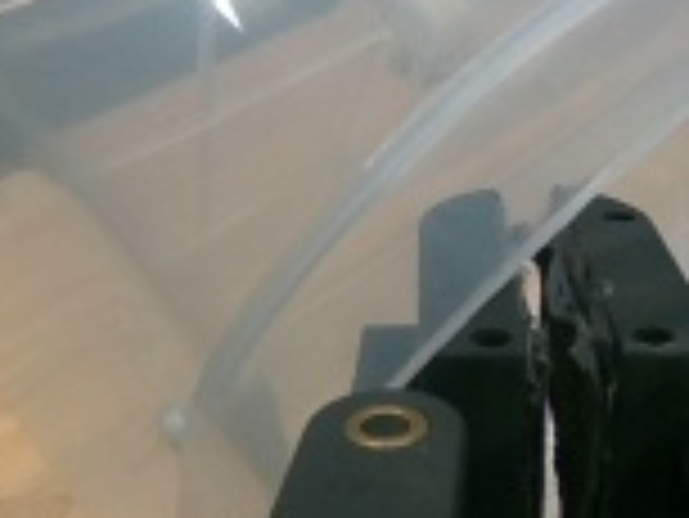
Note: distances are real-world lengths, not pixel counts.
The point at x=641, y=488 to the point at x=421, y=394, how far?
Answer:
2.1 cm
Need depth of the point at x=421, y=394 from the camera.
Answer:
8.0 cm
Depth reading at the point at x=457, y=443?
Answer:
7.3 cm
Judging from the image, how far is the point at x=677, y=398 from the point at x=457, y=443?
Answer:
2.1 cm
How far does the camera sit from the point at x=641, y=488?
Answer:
8.2 cm
